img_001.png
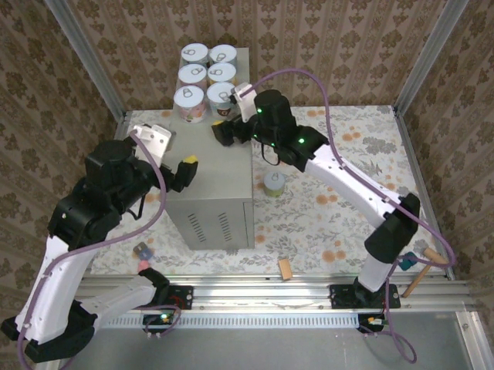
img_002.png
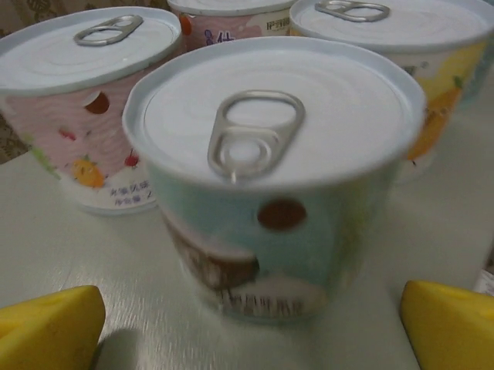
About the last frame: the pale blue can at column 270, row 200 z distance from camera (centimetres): 5.7
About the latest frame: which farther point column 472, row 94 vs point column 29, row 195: point column 472, row 94
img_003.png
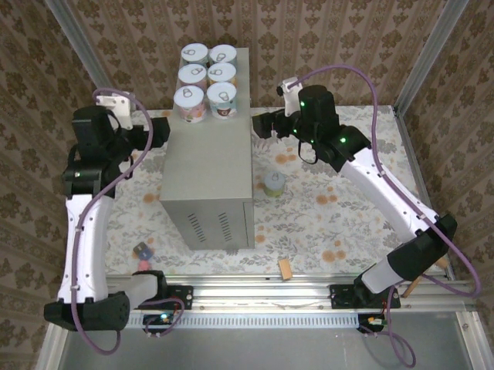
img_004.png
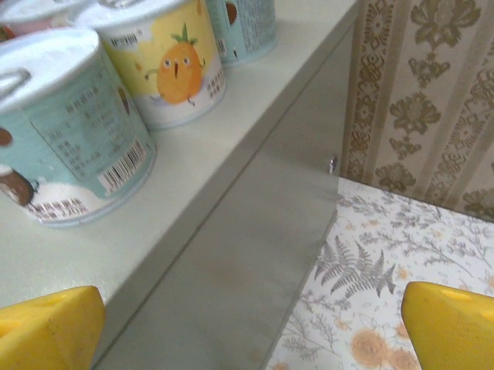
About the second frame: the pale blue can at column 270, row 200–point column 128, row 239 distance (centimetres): 8.7
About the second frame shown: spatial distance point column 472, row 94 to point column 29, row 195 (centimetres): 24.5
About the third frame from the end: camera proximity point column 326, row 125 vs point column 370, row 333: point column 326, row 125
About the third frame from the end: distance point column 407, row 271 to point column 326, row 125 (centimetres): 7.0
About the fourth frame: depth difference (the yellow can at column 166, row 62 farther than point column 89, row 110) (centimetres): 3.6
